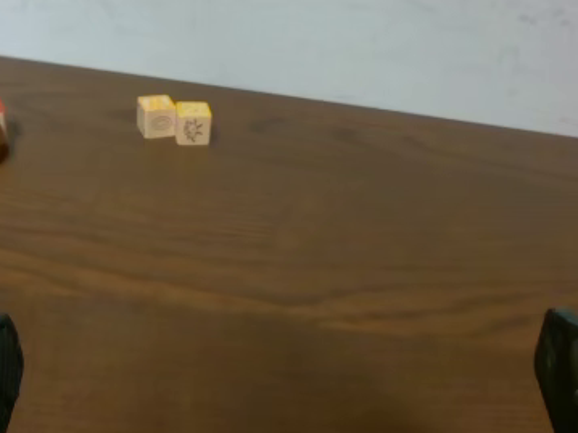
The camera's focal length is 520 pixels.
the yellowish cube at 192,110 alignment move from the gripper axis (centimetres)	left: 7.0, down: 7.9
